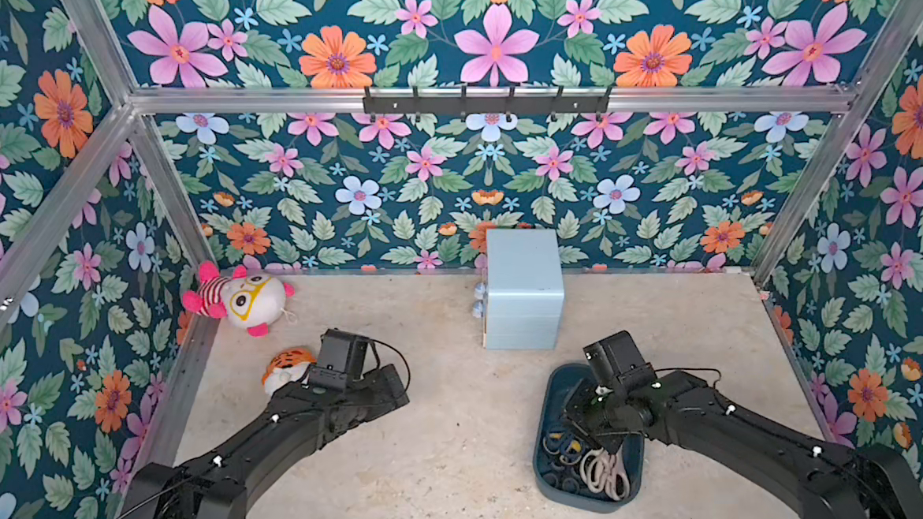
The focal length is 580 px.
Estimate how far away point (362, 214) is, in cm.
115.9
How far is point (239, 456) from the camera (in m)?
0.526
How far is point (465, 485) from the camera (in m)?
0.933
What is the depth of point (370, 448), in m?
0.981
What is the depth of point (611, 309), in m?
1.179
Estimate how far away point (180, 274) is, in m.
1.179
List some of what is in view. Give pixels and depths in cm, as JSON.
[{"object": "pink white plush toy", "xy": [254, 302], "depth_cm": 108.8}]
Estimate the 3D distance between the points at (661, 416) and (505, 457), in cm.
36.9
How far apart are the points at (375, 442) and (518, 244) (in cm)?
43.2
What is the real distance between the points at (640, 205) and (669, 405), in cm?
62.5
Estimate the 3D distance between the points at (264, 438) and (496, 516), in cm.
46.2
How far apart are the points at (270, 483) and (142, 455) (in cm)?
60.0
